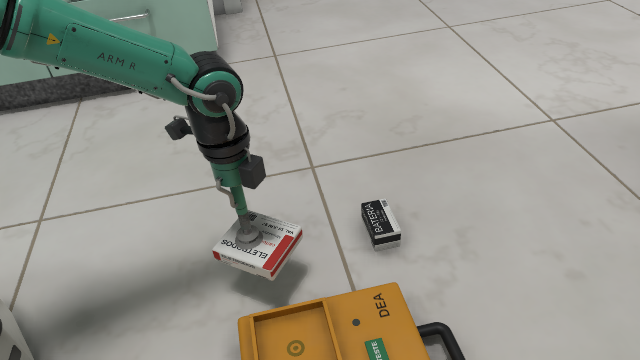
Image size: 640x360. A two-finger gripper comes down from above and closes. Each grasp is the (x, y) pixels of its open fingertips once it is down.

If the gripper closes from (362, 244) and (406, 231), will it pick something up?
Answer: Yes

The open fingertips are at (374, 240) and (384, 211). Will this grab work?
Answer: No

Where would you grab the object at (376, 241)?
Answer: [[358, 231], [401, 224]]

